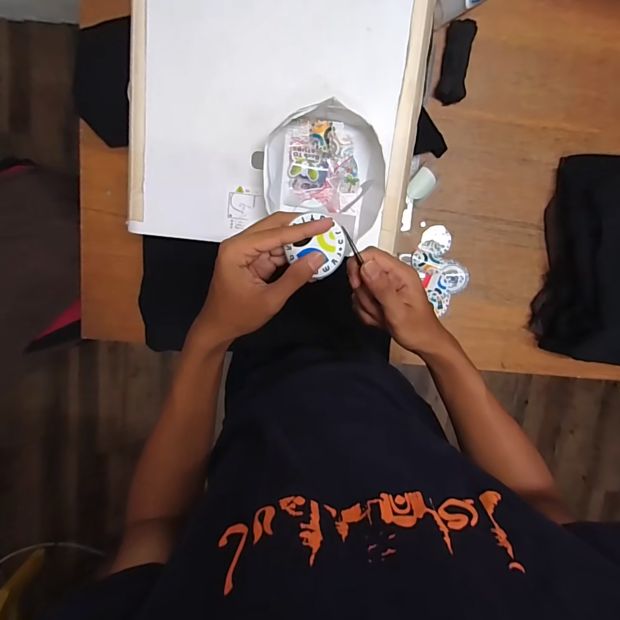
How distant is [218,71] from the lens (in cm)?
51.3

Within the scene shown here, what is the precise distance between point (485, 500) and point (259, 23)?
0.618 m

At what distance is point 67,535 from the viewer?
64.53 inches

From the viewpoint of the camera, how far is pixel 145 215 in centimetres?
55.3

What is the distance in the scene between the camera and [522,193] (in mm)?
710

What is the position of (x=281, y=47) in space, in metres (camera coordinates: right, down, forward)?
(-0.038, -0.358, 0.513)

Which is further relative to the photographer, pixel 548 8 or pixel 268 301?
pixel 548 8

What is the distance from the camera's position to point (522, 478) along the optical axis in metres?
0.408

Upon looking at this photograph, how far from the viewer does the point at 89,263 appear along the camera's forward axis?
0.706 meters

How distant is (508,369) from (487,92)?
0.530m

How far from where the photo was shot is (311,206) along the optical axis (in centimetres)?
53.4

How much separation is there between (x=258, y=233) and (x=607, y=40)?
31.07 inches

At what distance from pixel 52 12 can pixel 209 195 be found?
60.49 inches

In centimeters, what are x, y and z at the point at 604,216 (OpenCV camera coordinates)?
(49.0, -15.5, 61.3)

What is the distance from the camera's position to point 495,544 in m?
0.272

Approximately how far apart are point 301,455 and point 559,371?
648 millimetres

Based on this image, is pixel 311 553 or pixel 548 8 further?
pixel 548 8

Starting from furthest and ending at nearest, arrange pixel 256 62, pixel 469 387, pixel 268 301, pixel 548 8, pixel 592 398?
pixel 592 398, pixel 548 8, pixel 256 62, pixel 469 387, pixel 268 301

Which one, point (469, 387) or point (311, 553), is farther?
point (469, 387)

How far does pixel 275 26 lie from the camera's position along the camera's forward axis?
51.0 centimetres

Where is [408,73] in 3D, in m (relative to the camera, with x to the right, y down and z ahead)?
(0.136, -0.325, 0.514)

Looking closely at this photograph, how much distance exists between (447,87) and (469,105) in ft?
0.185

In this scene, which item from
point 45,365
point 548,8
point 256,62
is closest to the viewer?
point 256,62
